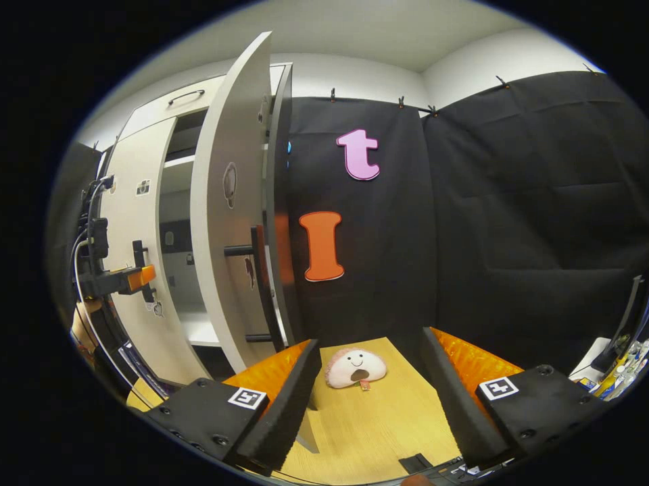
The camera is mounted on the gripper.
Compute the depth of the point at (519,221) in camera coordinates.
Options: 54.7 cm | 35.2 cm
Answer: 54.7 cm
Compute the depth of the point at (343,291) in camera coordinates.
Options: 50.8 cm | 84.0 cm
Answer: 84.0 cm
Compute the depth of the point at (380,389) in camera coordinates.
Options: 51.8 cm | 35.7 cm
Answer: 51.8 cm
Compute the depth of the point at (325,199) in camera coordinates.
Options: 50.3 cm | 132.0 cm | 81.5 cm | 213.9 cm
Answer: 81.5 cm
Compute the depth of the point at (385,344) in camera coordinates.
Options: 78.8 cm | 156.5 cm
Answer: 78.8 cm
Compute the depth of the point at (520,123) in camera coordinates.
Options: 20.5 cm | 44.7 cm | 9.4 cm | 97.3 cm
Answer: 44.7 cm
